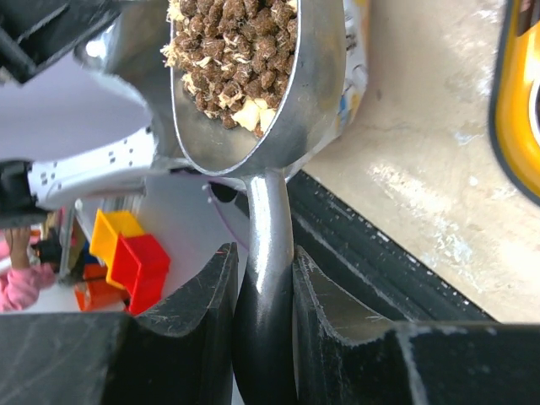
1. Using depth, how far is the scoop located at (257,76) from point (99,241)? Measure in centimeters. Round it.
92 cm
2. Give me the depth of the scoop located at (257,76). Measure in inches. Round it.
6 in
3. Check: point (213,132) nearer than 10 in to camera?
Yes
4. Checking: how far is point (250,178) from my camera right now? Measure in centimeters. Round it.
13 cm
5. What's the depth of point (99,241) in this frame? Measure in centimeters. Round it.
93 cm
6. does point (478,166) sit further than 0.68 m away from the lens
No
